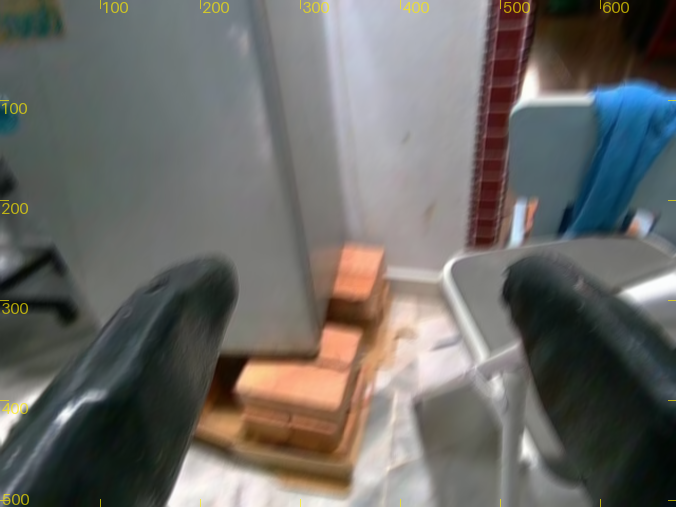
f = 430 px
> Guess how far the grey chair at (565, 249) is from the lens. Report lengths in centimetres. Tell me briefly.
Around 68.4 cm.
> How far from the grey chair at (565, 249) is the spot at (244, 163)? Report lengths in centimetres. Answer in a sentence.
It comes to 51.6 cm.
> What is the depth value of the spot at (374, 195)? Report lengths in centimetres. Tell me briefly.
Estimated at 104.1 cm.
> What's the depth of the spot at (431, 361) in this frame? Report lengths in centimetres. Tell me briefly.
Approximately 102.3 cm.
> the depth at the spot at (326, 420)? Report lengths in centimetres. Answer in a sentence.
It's about 77.6 cm away.
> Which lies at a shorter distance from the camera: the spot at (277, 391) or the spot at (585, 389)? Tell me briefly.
The spot at (585, 389), I think.
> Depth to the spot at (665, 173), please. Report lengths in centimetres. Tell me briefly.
About 62.1 cm.
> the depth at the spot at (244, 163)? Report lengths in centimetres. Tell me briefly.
Looks like 58.4 cm.
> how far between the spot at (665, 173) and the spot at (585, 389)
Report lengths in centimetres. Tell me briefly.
Estimated: 71.4 cm.
